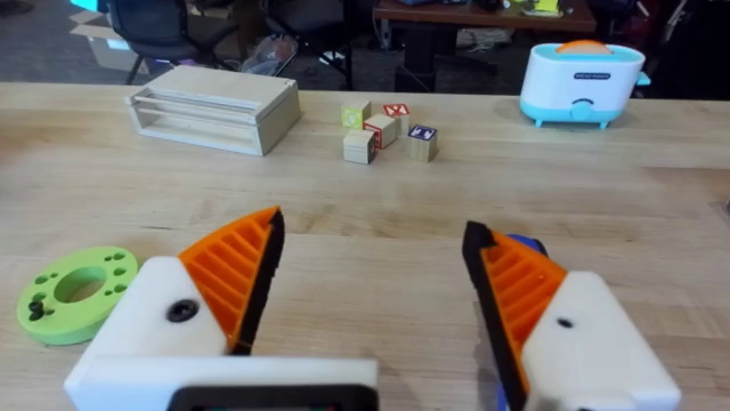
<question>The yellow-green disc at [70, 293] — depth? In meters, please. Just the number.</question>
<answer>0.344</answer>
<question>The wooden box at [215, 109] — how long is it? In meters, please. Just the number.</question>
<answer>0.209</answer>
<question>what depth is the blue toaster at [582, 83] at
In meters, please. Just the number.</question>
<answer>0.509</answer>
